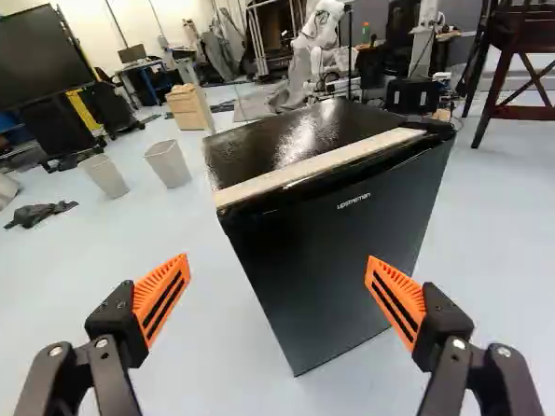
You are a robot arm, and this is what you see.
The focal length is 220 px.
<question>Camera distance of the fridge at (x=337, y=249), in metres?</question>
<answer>Approx. 0.479 metres</answer>
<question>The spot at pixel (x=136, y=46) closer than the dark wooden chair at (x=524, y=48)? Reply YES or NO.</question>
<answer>NO</answer>
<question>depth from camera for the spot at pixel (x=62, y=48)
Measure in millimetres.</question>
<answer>Approx. 2671 millimetres</answer>
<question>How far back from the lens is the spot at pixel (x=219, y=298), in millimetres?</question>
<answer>Approx. 1135 millimetres</answer>
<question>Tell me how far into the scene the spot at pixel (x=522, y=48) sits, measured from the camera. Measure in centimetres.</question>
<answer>Approx. 131.4 centimetres</answer>
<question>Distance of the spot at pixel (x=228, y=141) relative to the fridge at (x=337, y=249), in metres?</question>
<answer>Approx. 0.393 metres</answer>
